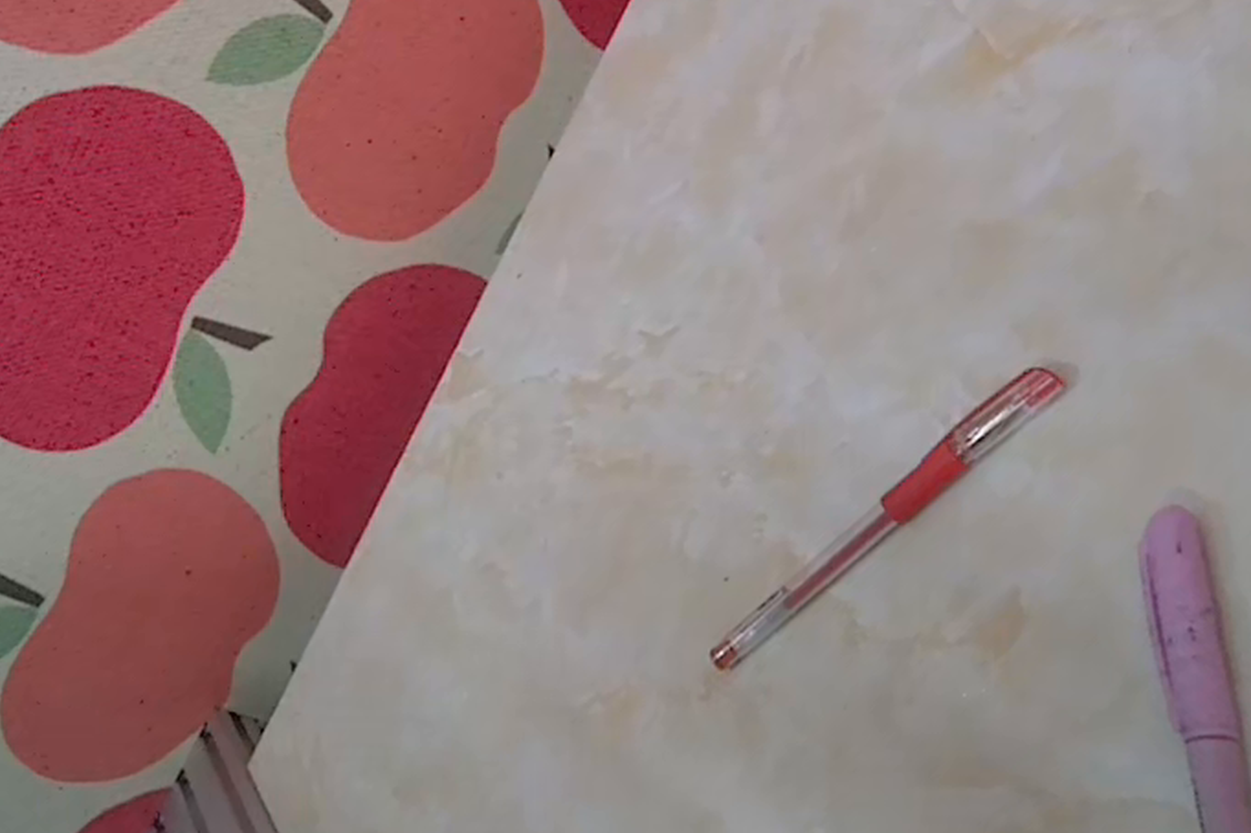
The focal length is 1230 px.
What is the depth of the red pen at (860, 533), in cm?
41.6
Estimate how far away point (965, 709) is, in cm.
37.2
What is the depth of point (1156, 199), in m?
0.386
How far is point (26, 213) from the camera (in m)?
0.623
